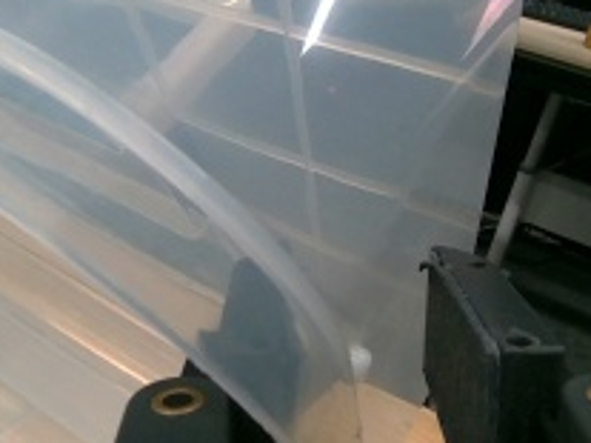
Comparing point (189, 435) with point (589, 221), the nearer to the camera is point (189, 435).
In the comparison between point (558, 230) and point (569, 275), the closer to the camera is point (558, 230).
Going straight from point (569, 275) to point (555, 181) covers 0.5m.
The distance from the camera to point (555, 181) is 1.5m.
